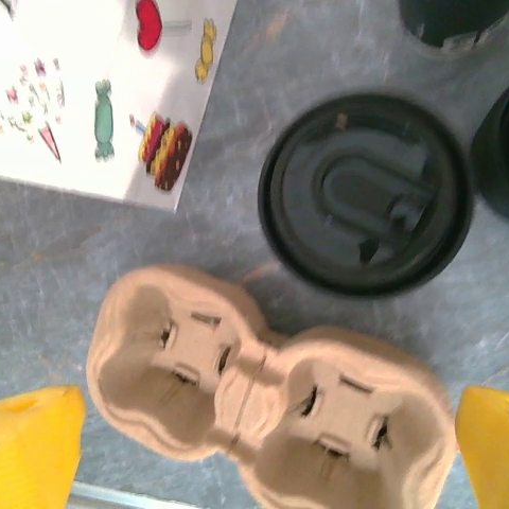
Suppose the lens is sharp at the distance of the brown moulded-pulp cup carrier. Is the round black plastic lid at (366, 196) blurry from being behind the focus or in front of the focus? in front of the focus
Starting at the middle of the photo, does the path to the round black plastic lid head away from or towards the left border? away from
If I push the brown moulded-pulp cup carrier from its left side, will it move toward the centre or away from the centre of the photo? away from the centre
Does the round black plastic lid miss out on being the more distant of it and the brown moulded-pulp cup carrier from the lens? yes
